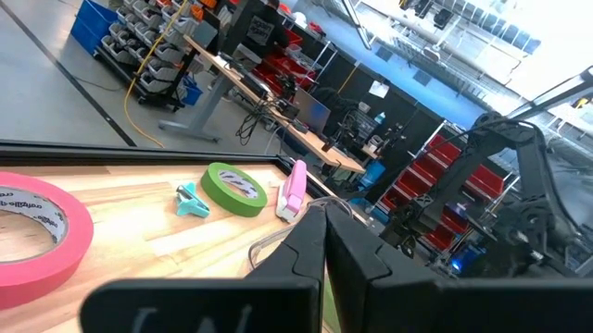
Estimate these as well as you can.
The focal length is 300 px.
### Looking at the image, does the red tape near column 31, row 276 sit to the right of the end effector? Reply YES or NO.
NO

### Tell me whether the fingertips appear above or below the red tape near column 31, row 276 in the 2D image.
The fingertips appear above the red tape near column 31, row 276 in the 2D image.

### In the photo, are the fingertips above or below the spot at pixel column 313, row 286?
In the photo, the fingertips are above the spot at pixel column 313, row 286.

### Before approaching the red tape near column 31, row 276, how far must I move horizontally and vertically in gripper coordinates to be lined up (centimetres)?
To line the gripper up with the red tape near column 31, row 276 in its own frame, it should move 19.8 centimetres left and 8.6 centimetres down.

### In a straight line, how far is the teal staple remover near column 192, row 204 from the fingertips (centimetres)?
roughly 33.8 centimetres

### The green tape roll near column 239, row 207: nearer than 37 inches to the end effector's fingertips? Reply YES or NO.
YES

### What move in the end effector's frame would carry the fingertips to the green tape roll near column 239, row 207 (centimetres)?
The fingertips will meet the green tape roll near column 239, row 207 after a gripper-frame move of 10.8 centimetres left, 17.0 centimetres down and 34.0 centimetres forward.

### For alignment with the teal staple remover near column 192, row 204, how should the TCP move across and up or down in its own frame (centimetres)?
It's 15.6 centimetres left and 12.9 centimetres down in the gripper's frame.

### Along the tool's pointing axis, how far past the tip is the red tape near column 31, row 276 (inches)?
Looks like 2.9 inches.

